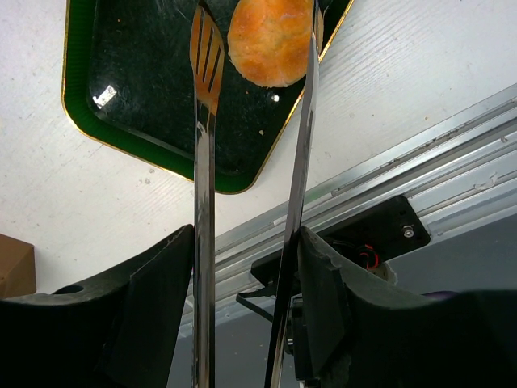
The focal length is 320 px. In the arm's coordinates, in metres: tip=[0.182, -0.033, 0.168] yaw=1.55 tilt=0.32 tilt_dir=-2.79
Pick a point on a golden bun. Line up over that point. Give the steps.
Golden bun: pixel (270, 30)
Where the gripper would land: (273, 121)
Offset right in the picture ≈ -0.002 m
Offset up in the picture ≈ 0.075 m
Picture right, in the arm's axes = (cos(yaw), sin(yaw)) = (cos(1.55), sin(1.55)) = (0.021, 1.000)
Picture up, in the arm's axes = (-sin(yaw), cos(yaw)) = (-1.000, 0.021)
Move = offset right × picture right + offset up × picture up = -0.002 × (0.021, 1.000) + 0.075 × (-1.000, 0.021) = (-0.075, 0.000) m
Target = tip + move = (0.182, -0.033) + (-0.075, 0.000) = (0.107, -0.033) m
Length of the move = √((-0.075)² + 0.000²) = 0.075 m
Lined up before the move (within 0.02 m)? 0.075 ≥ 0.02, so no
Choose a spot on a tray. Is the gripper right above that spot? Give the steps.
Tray: pixel (128, 86)
Where the gripper would land: (273, 121)
Offset right in the picture ≈ -0.129 m
Offset up in the picture ≈ 0.024 m
Picture right, in the arm's axes = (cos(yaw), sin(yaw)) = (cos(1.55), sin(1.55)) = (0.021, 1.000)
Picture up, in the arm's axes = (-sin(yaw), cos(yaw)) = (-1.000, 0.021)
Move = offset right × picture right + offset up × picture up = -0.129 × (0.021, 1.000) + 0.024 × (-1.000, 0.021) = (-0.027, -0.128) m
Target = tip + move = (0.182, -0.033) + (-0.027, -0.128) = (0.155, -0.161) m
Length of the move = √((-0.027)² + (-0.128)²) = 0.131 m
Lined up (within 0.02 m)? 0.131 ≥ 0.02, so no
